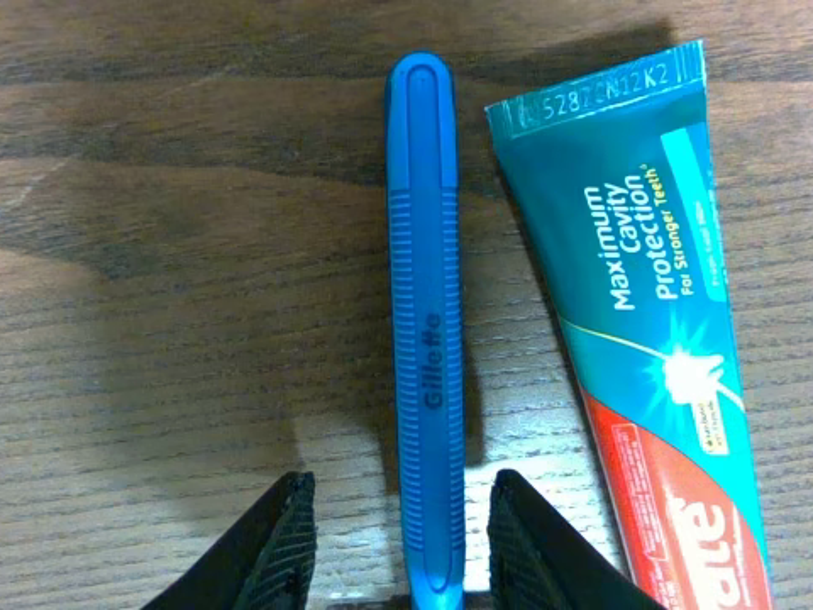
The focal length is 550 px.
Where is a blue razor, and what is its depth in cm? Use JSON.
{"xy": [424, 177], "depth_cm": 8.2}
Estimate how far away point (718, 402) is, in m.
0.087
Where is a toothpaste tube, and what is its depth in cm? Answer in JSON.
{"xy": [600, 138], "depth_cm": 8.3}
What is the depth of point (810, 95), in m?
0.093
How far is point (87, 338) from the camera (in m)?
0.097
